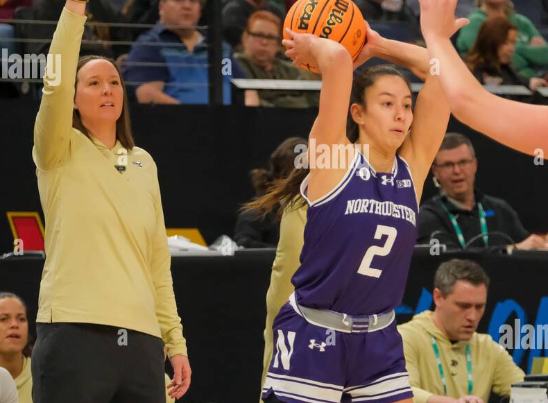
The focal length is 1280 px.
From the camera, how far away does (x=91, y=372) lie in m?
4.63

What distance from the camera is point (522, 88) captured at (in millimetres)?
8916

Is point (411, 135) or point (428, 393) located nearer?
point (411, 135)

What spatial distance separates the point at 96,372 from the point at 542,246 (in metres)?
4.01

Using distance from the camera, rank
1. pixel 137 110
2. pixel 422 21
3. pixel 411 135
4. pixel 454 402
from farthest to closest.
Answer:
1. pixel 137 110
2. pixel 454 402
3. pixel 411 135
4. pixel 422 21

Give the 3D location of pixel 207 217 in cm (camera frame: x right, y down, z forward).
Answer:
(-43, 10, 833)

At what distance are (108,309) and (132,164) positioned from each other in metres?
0.64

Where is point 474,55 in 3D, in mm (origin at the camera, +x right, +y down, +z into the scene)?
(1456, -1060, 9232)

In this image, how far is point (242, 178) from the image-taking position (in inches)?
330

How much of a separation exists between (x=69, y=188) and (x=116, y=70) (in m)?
0.56

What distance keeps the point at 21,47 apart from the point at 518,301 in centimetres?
360

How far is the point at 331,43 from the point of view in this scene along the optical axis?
4.49m

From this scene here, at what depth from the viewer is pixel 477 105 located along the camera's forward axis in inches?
147

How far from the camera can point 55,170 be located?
192 inches

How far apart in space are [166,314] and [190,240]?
2.98m

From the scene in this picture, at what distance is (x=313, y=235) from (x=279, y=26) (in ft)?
15.5

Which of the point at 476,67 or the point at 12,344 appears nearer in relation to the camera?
the point at 12,344

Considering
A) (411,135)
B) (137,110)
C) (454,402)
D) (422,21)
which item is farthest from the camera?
(137,110)

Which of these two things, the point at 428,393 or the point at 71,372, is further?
the point at 428,393

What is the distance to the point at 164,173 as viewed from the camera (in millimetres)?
8273

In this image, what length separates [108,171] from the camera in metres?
4.93

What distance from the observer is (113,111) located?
5019 millimetres

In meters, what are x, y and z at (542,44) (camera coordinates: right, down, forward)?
(2.11, -1.23, 9.92)
